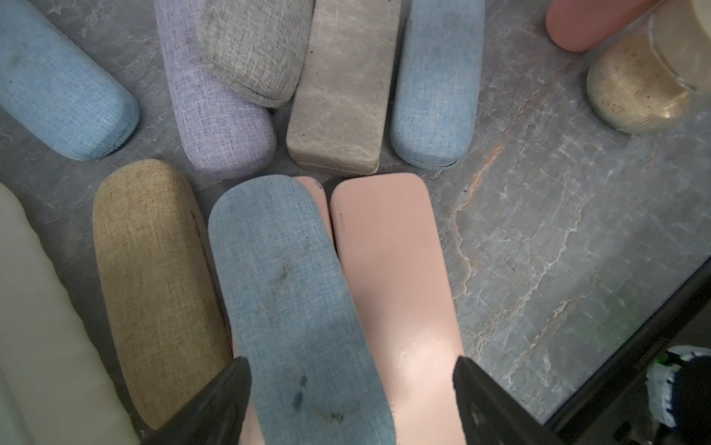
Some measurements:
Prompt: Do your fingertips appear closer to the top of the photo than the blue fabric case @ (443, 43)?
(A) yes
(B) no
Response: (B) no

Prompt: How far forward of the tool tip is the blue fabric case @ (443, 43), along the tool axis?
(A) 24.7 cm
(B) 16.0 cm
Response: (B) 16.0 cm

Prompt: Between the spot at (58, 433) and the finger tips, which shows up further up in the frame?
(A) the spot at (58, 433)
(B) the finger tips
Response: (B) the finger tips

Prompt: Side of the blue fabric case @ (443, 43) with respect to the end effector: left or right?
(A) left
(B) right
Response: (B) right

